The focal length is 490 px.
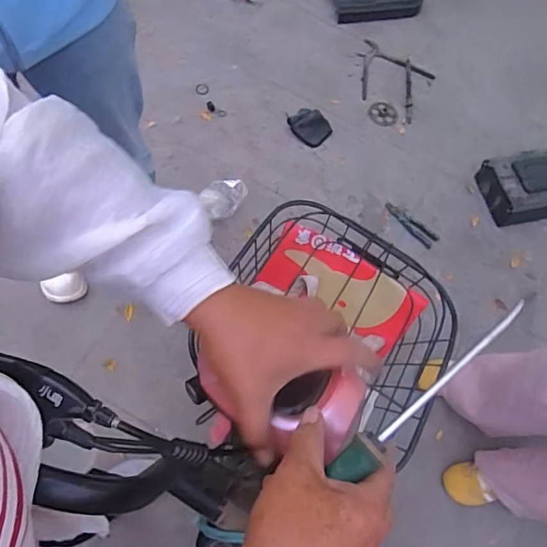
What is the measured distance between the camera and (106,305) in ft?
4.481

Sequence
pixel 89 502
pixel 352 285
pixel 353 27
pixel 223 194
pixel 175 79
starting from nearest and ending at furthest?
pixel 89 502, pixel 352 285, pixel 223 194, pixel 175 79, pixel 353 27

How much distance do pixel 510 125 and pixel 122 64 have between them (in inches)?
59.87

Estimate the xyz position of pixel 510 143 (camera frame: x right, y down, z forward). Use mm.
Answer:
(853, -466, 1751)

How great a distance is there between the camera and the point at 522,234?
167.5 centimetres

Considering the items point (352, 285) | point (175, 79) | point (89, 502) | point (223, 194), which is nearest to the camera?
point (89, 502)

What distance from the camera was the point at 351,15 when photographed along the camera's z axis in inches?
80.13

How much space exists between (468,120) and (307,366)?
5.713ft

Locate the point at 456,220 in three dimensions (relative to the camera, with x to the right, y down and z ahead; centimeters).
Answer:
(61.9, -17.9, 164.9)

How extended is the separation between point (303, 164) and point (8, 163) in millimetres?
1435

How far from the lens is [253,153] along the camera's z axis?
5.522 feet

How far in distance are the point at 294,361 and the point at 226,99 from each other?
5.250 feet

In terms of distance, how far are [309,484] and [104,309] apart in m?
1.181

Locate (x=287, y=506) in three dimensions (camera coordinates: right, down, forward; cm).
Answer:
(0.8, 13.2, 27.5)

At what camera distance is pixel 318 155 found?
5.514 ft

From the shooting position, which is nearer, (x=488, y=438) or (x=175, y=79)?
(x=488, y=438)

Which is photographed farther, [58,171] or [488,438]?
[488,438]

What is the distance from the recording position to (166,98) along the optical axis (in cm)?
166.9

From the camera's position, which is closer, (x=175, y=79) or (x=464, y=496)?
(x=464, y=496)

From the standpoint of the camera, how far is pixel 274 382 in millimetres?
357

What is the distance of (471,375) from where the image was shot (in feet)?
4.075

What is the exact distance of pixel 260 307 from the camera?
1.190 ft

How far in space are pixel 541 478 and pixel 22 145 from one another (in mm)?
1296
